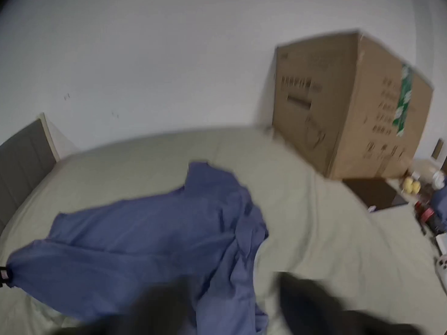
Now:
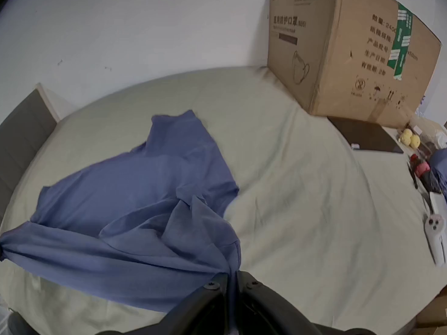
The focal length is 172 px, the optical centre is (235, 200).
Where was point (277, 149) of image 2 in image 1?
[309, 224]
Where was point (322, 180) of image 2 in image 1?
[353, 251]
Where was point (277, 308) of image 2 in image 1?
on the gripper
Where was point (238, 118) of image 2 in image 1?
[263, 189]
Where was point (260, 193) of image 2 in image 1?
[305, 273]
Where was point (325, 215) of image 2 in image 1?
[361, 284]
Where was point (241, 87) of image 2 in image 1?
[255, 150]
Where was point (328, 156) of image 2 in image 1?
[353, 224]
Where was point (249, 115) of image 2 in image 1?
[274, 186]
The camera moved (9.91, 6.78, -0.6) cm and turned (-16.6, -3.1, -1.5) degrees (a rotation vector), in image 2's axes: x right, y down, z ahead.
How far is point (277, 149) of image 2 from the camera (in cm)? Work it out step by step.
In image 1: (309, 224)
Lens distortion: too large to triangulate
Depth by eye ~ 37.7 cm
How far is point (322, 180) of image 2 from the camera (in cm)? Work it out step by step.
In image 1: (353, 251)
Lens distortion: too large to triangulate
Depth by eye ~ 32.9 cm
